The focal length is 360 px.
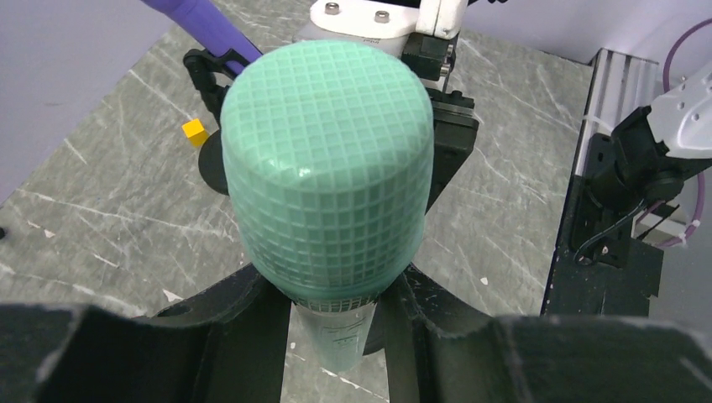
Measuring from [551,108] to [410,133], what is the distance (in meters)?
0.601

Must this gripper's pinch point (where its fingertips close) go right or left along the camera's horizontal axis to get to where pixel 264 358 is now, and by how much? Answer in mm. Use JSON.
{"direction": "left", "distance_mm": 17}

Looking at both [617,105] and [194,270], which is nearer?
[194,270]

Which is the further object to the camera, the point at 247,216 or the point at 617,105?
the point at 617,105

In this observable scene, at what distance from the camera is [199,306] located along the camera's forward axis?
0.078m

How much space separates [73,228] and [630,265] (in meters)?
0.723

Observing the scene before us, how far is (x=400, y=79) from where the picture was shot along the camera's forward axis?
6.7 centimetres

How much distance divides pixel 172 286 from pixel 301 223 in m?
0.450

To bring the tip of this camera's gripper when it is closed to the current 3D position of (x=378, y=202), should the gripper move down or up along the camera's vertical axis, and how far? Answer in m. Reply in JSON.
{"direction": "up", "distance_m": 0.018}

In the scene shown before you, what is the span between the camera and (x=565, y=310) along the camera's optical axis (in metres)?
0.433

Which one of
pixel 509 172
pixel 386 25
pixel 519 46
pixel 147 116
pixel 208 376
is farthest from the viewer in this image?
pixel 519 46

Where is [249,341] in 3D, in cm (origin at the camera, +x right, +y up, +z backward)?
(-2.3, -3.0, -8.0)

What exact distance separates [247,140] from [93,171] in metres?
0.578

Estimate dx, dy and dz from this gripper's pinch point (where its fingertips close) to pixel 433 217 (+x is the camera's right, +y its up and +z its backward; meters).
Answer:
(0.111, 0.000, -0.336)

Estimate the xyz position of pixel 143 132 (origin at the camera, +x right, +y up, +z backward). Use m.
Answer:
(-0.319, 0.108, -0.541)

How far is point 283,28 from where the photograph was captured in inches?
25.12

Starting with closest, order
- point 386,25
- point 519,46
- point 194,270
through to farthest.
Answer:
point 386,25 < point 194,270 < point 519,46

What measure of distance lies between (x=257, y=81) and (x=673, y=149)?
1.410 feet

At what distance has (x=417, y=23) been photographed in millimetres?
143

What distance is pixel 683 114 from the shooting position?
1.100ft

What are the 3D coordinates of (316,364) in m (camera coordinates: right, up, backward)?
(-0.043, -0.182, -0.408)

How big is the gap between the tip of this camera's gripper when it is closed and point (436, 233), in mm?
346

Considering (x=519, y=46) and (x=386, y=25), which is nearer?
(x=386, y=25)

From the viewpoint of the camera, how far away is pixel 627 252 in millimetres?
458

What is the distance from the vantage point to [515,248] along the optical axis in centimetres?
46.7

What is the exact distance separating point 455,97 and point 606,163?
1.430 feet

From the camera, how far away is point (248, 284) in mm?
94
